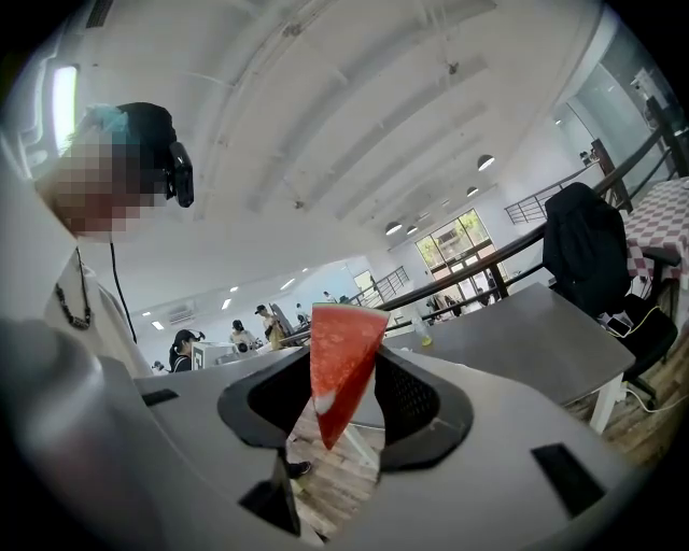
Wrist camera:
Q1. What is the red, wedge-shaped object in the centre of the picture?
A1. A slice of watermelon

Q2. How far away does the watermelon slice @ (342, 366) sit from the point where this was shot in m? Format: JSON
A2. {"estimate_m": 0.08}

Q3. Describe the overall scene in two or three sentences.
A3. A gripper holds a piece of red fruit in a bright, white-ceilinged indoor space, seen through a fisheye lens. A person with a blurred face and dark headgear is close by on the left, and other people are in the background. On the right are a grey table, a dark office chair and a railing, with tall windows further back.

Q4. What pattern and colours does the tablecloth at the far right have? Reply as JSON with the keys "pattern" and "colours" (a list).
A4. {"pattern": "checkered", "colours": ["red", "white"]}

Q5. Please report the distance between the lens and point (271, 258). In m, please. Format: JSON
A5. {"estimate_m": 3.19}

